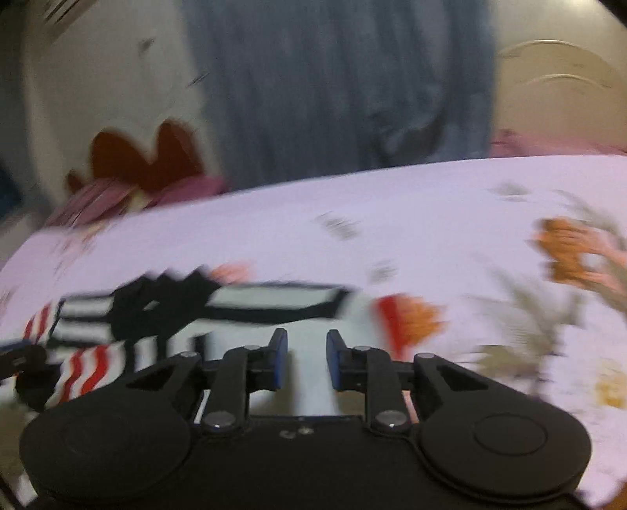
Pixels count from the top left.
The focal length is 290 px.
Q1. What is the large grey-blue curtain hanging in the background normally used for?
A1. It is used to block light or a view and give privacy.

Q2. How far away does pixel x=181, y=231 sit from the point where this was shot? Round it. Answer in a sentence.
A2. Its depth is about 39 centimetres.

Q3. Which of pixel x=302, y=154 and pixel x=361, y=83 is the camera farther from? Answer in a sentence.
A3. It would be pixel x=302, y=154.

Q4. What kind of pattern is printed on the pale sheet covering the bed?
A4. Floral

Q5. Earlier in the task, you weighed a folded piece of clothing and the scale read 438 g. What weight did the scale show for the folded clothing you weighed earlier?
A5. 438 g

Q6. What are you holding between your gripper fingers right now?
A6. Nothing, the fingers are apart

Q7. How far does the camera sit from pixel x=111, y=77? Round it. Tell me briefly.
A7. Approximately 122 centimetres.

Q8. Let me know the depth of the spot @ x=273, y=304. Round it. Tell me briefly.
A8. Approximately 23 centimetres.

